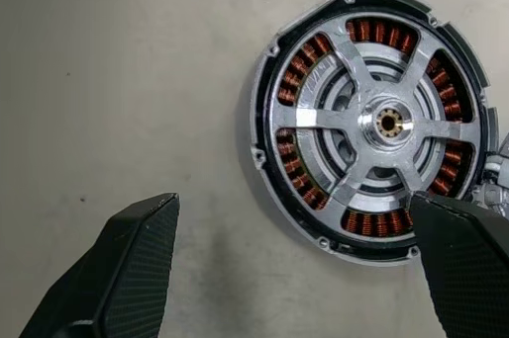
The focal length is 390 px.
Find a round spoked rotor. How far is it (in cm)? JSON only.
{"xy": [369, 113], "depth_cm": 13.5}
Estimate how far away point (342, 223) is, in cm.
13.5
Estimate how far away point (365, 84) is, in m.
0.136
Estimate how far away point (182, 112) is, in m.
0.137
